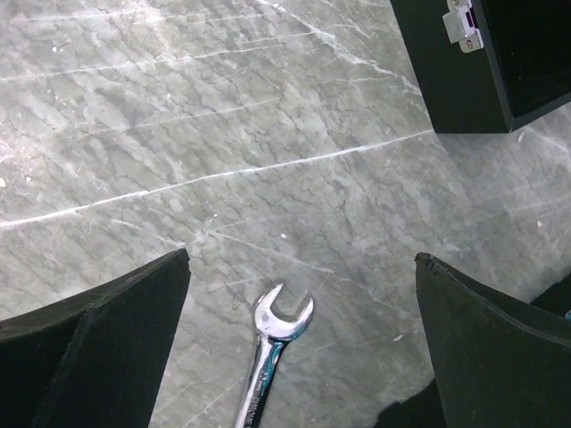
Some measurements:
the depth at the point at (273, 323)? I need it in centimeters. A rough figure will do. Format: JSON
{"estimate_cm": 28}

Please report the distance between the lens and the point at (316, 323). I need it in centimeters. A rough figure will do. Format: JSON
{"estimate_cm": 29}

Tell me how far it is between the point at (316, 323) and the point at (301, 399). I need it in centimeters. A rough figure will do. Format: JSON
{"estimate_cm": 6}

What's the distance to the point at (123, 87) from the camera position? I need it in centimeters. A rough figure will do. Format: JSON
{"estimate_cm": 24}

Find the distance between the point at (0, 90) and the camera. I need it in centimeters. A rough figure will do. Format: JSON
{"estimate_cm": 23}

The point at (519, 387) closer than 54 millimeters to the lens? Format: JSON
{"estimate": false}

